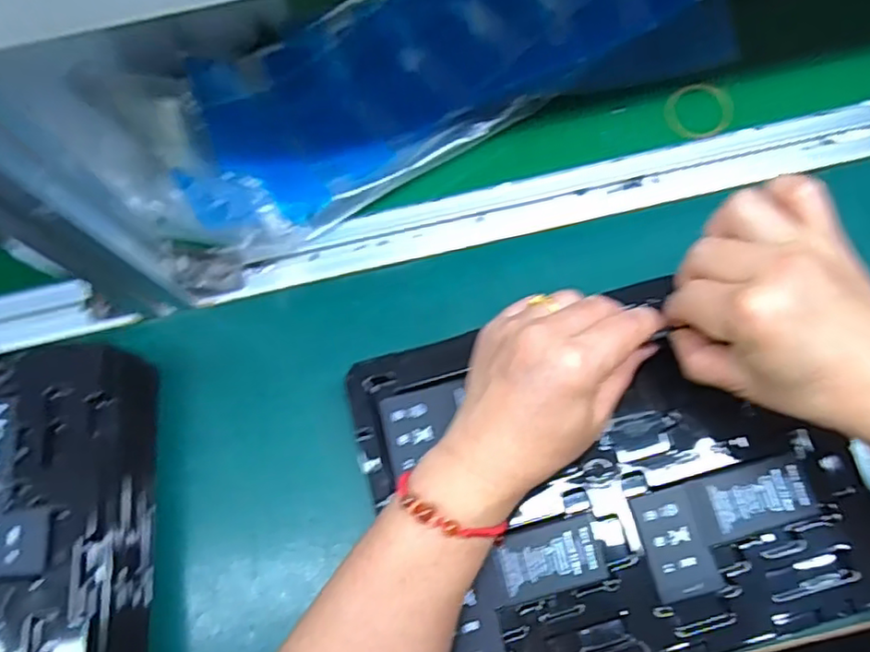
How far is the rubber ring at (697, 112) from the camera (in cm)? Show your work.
Opposite edges: (663, 111), (734, 111)
Real size ≈ 5.2 cm
Size in the image = 734 - 663 = 71 px
Focal length ≈ 620 px
Depth = focal length * real size / size in the image = 620 * 5.2 / 71 = 45.4 cm
